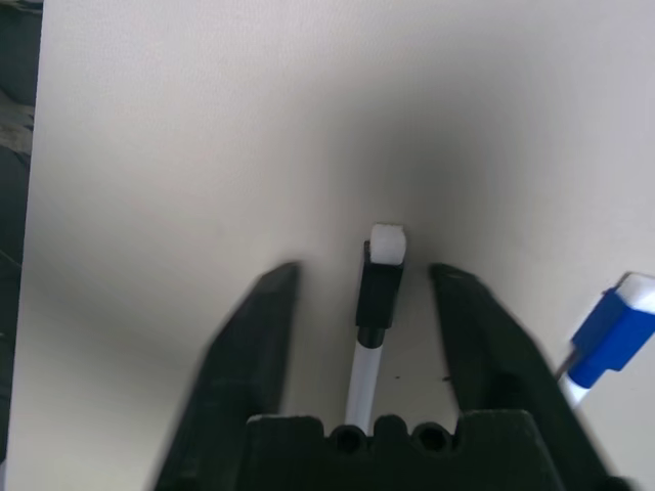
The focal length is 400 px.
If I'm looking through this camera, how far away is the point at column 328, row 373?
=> It's 150 mm away.
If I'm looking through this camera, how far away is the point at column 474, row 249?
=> It's 120 mm away.
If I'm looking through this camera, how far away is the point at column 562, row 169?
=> It's 106 mm away.
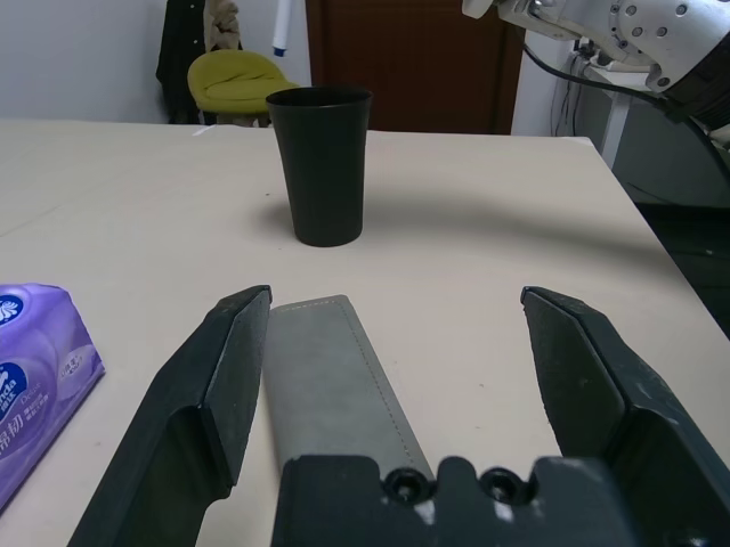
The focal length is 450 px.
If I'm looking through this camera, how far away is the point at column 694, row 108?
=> It's 289 mm away.
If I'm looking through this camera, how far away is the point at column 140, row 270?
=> It's 356 mm away.
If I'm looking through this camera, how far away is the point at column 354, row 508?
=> It's 55 mm away.
